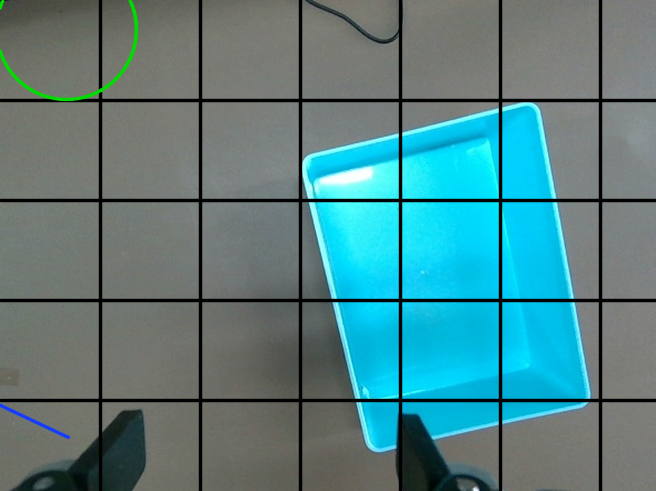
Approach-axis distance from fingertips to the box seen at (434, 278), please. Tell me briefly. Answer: 14.6 inches from the fingertips.
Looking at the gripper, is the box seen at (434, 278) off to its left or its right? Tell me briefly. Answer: Easy: right.
